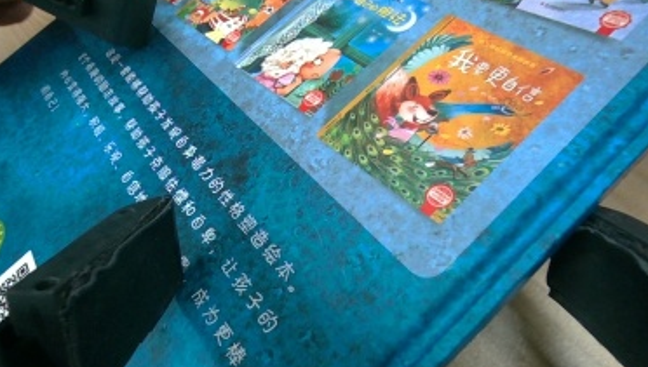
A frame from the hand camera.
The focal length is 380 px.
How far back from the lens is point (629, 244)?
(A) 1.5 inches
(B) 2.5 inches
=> B
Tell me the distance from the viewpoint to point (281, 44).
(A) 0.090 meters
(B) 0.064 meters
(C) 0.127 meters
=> C
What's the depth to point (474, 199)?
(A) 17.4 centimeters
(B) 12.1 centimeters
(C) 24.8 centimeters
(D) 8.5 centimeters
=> D
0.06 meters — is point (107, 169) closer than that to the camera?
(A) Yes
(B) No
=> B
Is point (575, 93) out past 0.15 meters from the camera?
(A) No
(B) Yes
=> A
